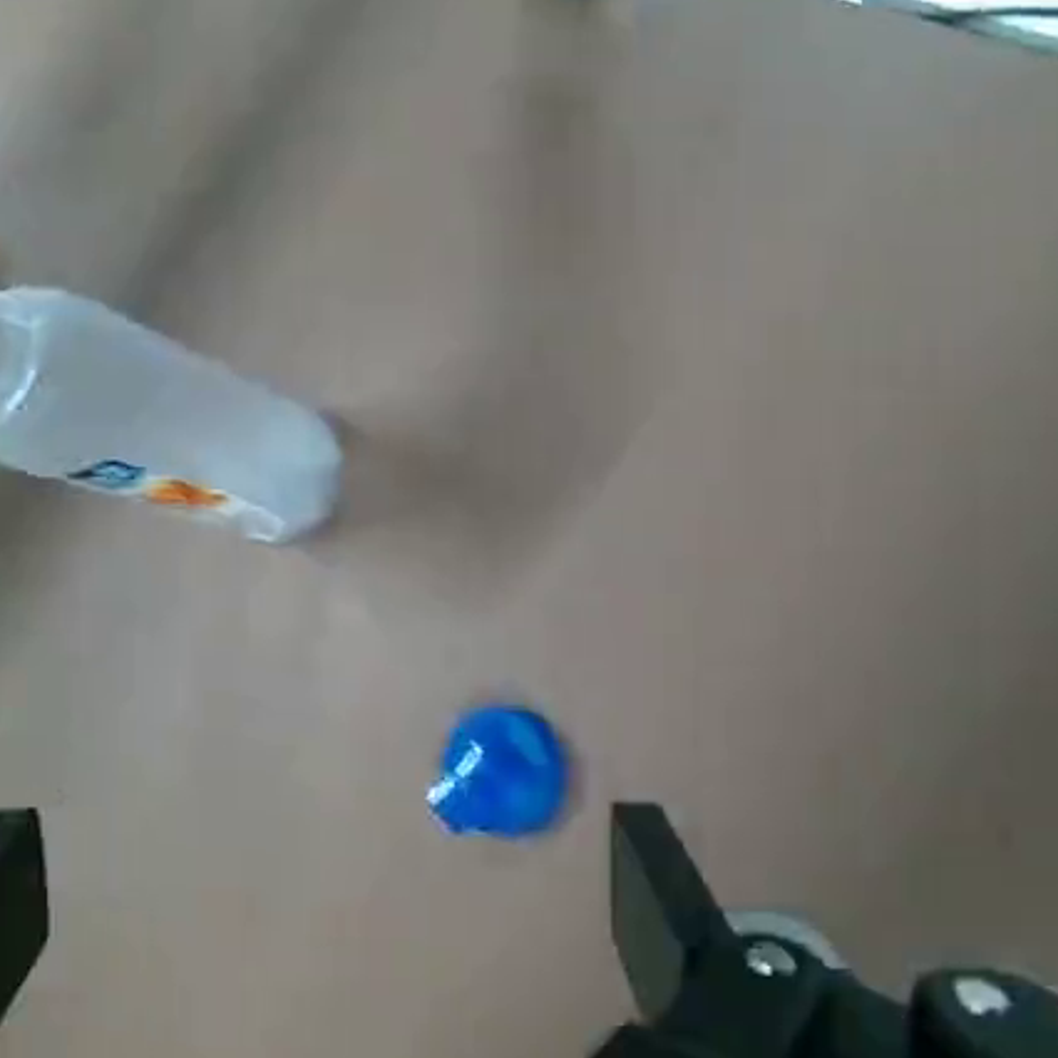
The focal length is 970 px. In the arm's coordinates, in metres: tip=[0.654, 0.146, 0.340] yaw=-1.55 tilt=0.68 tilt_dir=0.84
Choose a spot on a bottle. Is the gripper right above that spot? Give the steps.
Bottle: at (127, 415)
Where the gripper would land: (755, 799)
Error right in the picture: about -0.226 m
Error up in the picture: about 0.173 m
Picture right, in the arm's axes = (cos(yaw), sin(yaw)) = (cos(-1.55), sin(-1.55)) = (0.021, -1.000)
Picture up, in the arm's axes = (-sin(yaw), cos(yaw)) = (1.000, 0.021)
Move = error right * picture right + error up * picture up = -0.226 * (0.021, -1.000) + 0.173 * (1.000, 0.021) = (0.168, 0.230) m
Target = tip + move = (0.654, 0.146) + (0.168, 0.230) = (0.822, 0.376) m
Distance to move = sqrt(0.168^2 + 0.230^2) = 0.285 m
Lined up (within 0.02 m)? 0.285 >= 0.02, so no
